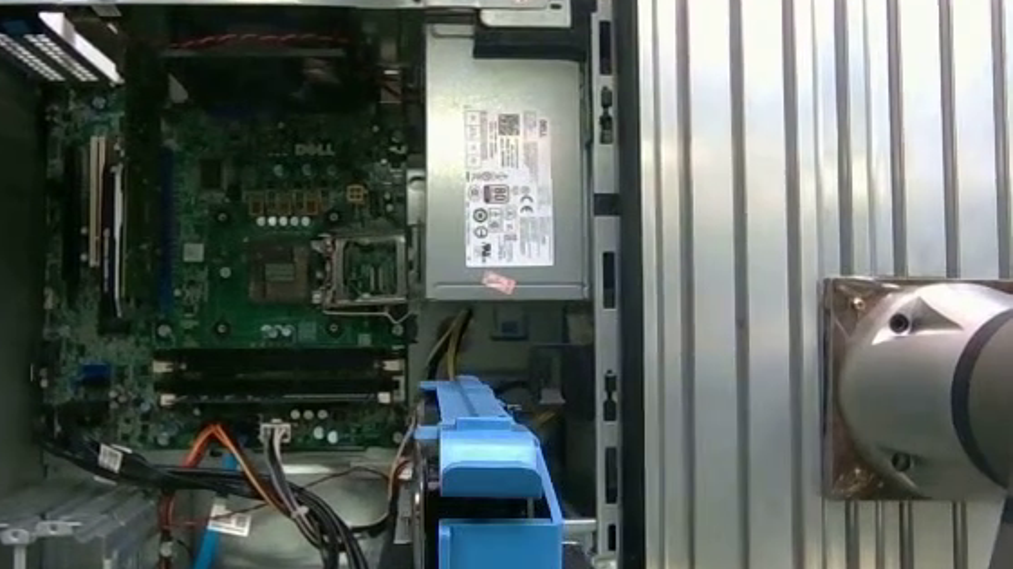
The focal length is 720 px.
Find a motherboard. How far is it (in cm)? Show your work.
Location: (248, 311)
Edge pixels: (45, 267), (408, 278)
Size in pixels = sqrt((408 - 45)^2 + (278 - 267)^2) = 363 px
Physical size: about 24.4 cm
Distance from the camera = focal length * physical size / size in pixels = 720 * 24.4 / 363 = 48.4 cm
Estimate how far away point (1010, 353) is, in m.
0.394
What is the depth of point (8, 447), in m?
0.423
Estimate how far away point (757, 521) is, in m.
0.511
